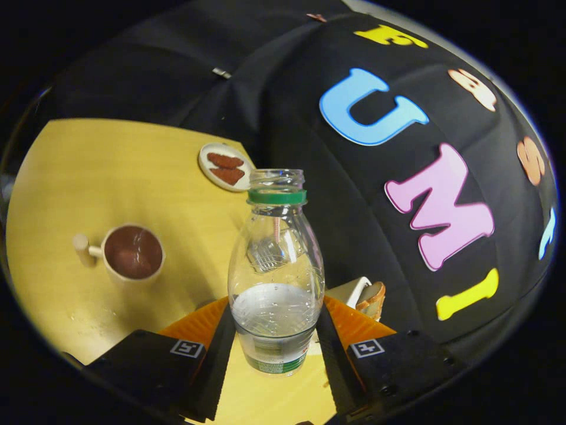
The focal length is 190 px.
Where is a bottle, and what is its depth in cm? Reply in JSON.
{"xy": [276, 277], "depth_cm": 9.6}
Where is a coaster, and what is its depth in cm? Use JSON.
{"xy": [225, 167], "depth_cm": 57.7}
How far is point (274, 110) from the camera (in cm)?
65.9
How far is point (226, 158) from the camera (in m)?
0.607
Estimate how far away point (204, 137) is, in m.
0.670
